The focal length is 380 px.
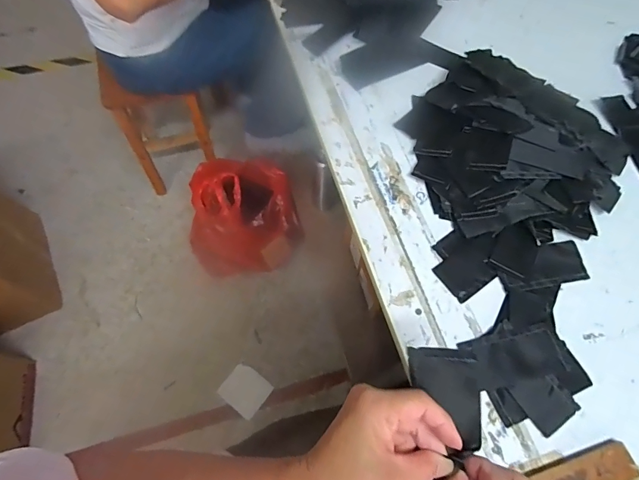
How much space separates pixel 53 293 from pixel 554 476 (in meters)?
1.381

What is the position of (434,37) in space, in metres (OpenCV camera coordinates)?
(0.204, -0.358, 0.677)

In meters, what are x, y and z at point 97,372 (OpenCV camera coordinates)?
(-0.663, 0.396, 1.147)

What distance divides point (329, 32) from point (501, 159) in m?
0.367

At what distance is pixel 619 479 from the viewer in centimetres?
39.0

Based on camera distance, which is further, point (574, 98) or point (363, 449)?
point (574, 98)

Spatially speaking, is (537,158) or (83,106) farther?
(83,106)

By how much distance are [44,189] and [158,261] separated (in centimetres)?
58.9

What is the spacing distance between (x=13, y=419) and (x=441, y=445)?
4.062 feet

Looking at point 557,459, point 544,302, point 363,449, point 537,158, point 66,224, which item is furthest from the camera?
point 66,224

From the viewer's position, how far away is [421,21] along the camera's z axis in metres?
0.681

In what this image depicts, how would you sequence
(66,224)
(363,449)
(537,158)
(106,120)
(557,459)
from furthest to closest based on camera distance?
(106,120), (66,224), (537,158), (557,459), (363,449)

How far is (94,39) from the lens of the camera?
86.1 centimetres

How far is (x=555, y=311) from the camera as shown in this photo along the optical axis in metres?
0.477

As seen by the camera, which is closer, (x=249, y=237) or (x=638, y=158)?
(x=638, y=158)

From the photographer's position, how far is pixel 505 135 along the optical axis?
538 millimetres

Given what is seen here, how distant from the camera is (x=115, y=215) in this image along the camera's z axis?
54.70 inches

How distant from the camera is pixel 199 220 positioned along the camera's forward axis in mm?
1215

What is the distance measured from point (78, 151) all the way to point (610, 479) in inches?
71.50

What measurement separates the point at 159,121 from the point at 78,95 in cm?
39.2

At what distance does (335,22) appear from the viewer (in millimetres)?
659

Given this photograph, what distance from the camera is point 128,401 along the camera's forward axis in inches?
44.10

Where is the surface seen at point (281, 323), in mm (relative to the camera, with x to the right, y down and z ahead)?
(-121, 263, 1218)
